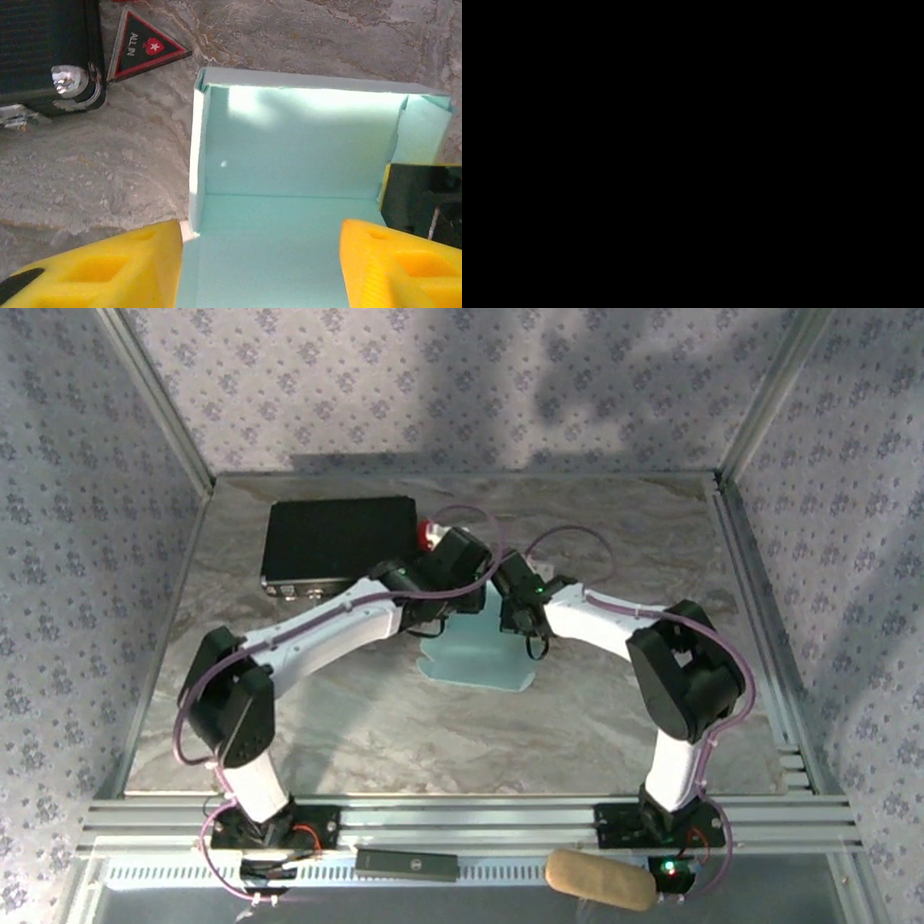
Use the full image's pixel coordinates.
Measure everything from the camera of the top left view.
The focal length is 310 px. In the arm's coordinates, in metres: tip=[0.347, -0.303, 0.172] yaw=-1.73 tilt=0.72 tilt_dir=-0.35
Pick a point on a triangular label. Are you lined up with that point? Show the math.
Triangular label: at (145, 43)
Spot straight below the gripper: (227, 217)
Error right in the picture ~ -0.071 m
Error up in the picture ~ 0.138 m
Picture right, in the arm's axes = (cos(yaw), sin(yaw)) = (cos(-1.73), sin(-1.73)) = (-0.159, -0.987)
Picture up, in the arm's axes = (-sin(yaw), cos(yaw)) = (0.987, -0.159)
Move = error right * picture right + error up * picture up = -0.071 * (-0.159, -0.987) + 0.138 * (0.987, -0.159) = (0.147, 0.048) m
New position = tip + move = (0.347, -0.303) + (0.147, 0.048) = (0.494, -0.255) m
Distance to move = sqrt(0.147**2 + 0.048**2) = 0.155 m
Lined up (within 0.02 m)? 0.155 >= 0.02, so no
